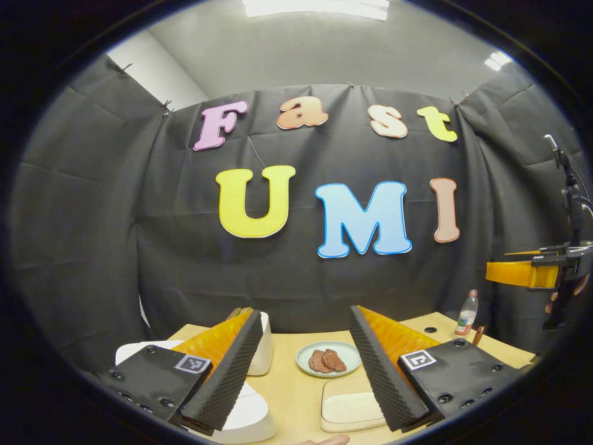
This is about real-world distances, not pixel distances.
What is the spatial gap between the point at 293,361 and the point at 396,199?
0.797 meters

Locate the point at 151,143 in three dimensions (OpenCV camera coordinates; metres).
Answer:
(-0.871, -0.544, 0.854)

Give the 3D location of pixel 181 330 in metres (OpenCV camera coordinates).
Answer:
(-0.536, 0.560, 0.666)

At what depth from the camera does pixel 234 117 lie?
2.897ft

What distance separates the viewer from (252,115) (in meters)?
0.881

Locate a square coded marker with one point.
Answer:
(193, 363)

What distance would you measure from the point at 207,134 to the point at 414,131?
1.057 m

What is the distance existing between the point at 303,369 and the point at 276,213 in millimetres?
659

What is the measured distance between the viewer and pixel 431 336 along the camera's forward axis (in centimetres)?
49.9

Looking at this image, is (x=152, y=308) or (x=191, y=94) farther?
(x=191, y=94)

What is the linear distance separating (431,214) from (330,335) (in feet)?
2.371

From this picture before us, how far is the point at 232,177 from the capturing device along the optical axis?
82.3 centimetres

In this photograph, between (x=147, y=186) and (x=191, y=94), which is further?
(x=191, y=94)

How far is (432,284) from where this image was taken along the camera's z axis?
68.0 centimetres

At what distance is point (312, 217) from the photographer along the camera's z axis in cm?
76.6

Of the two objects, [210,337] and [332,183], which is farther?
[332,183]

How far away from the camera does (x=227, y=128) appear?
87.7 cm

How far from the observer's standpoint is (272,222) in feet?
2.551
